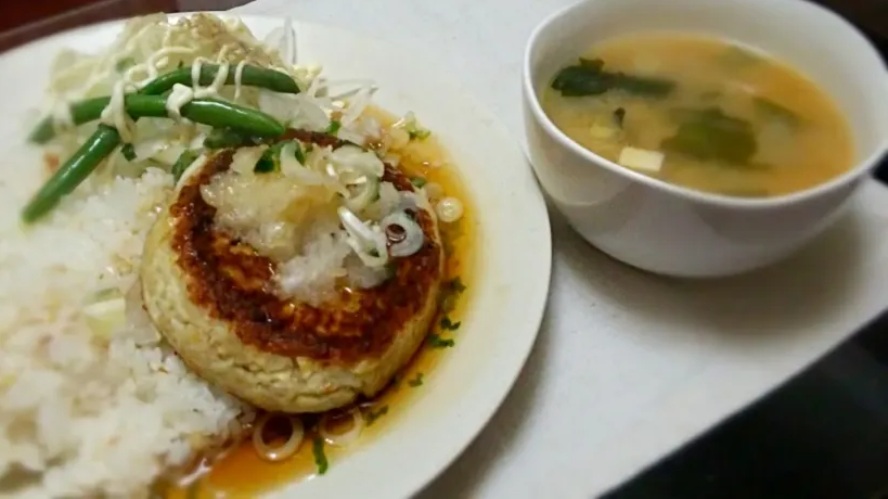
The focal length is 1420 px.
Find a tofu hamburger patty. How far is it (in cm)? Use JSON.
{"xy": [271, 324], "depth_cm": 44.8}
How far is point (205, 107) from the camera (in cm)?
51.5
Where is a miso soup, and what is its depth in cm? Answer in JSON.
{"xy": [702, 114], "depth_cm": 49.3}
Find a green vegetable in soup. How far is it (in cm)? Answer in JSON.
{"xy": [606, 81], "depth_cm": 50.3}
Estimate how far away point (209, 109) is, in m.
0.52
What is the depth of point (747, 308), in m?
0.49
